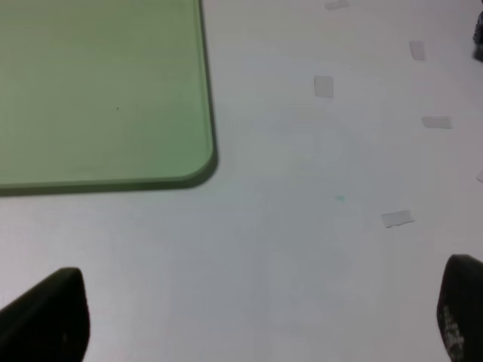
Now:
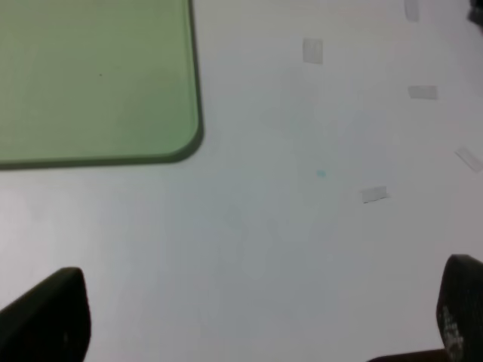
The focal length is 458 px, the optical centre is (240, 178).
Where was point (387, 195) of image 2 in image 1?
[410, 220]
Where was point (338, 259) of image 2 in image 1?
[364, 285]
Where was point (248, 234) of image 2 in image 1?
[266, 259]
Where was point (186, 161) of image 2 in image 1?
[199, 187]
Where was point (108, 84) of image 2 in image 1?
[123, 117]
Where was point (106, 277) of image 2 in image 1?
[115, 304]
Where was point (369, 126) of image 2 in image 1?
[385, 153]
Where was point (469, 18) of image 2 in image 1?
[474, 56]
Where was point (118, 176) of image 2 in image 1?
[130, 201]
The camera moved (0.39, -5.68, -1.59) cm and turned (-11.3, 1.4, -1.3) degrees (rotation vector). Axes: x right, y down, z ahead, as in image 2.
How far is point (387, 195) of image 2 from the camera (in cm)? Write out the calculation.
Match in image 1: (410, 220)
Lens distortion: small
Corrected for the turn = (410, 220) rotated by (11.3, -1.4, 1.3) degrees = (397, 133)
Disparity in y = 133 - 195 = -62 px
Pixels from centre = 133 - 178 = -45 px
Depth = (focal length * move down - pixels from centre * move ahead) / disparity = (458 * (-5.68) - (-45) * (-1.59)) / (-62) = (-2601.44 - 71.55) / (-62) = -2672.99 / (-62) = 43.1 cm
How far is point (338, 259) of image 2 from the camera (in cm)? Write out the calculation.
Match in image 1: (364, 285)
Lens distortion: small
Corrected for the turn = (364, 285) rotated by (11.3, -1.4, 1.3) degrees = (348, 195)
Disparity in y = 195 - 259 = -64 px
Pixels from centre = 195 - 178 = 17 px
Depth = (focal length * move down - pixels from centre * move ahead) / disparity = (458 * (-5.68) - 17 * (-1.59)) / (-64) = (-2601.44 - (-27.03)) / (-64) = -2574.41 / (-64) = 40.2 cm
